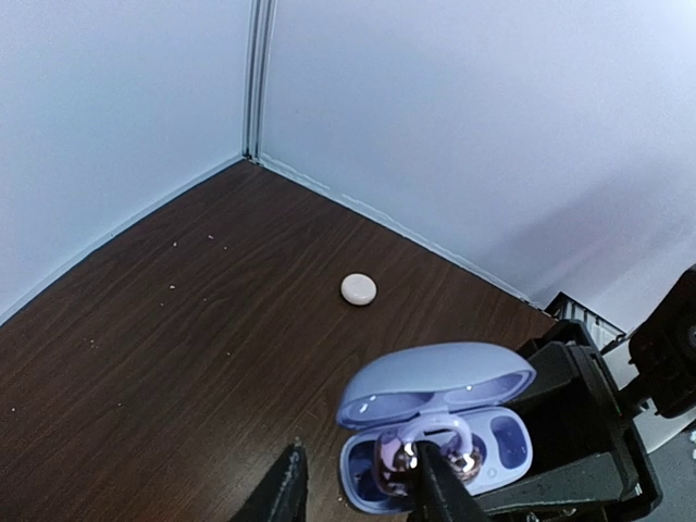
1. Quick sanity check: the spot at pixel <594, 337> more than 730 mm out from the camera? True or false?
false
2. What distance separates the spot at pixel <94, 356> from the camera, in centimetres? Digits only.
36.8
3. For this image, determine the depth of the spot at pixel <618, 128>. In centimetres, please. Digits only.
40.8
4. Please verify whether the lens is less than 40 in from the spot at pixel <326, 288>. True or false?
true
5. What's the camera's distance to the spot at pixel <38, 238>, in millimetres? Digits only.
390
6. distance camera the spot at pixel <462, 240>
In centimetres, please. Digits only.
66.1
